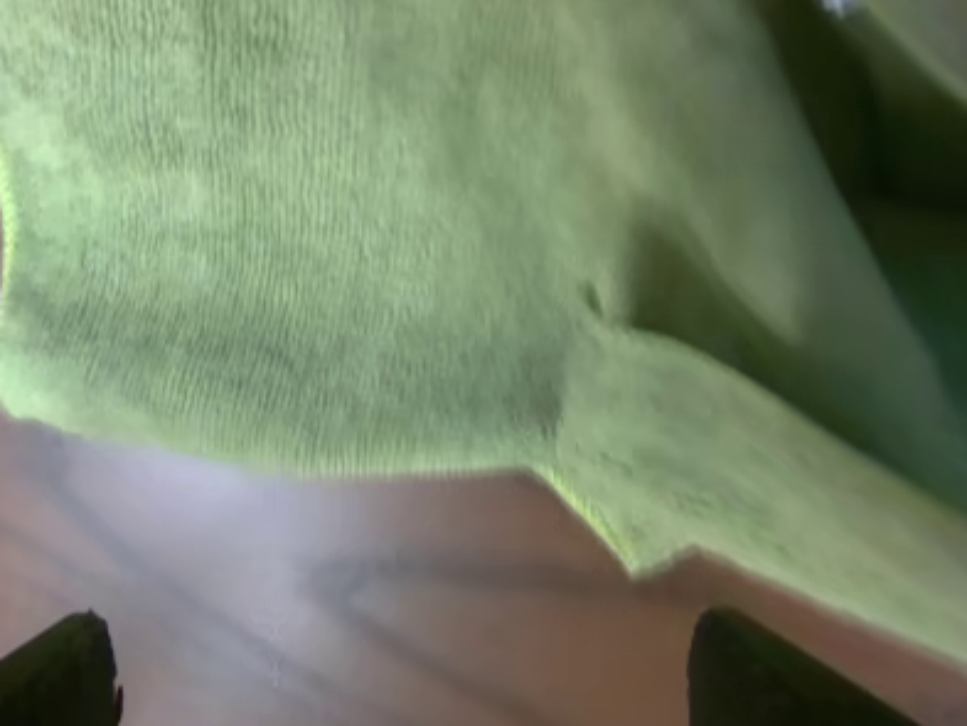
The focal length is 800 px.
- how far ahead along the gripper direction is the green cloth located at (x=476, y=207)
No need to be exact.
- 111 millimeters
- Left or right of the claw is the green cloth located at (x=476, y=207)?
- right
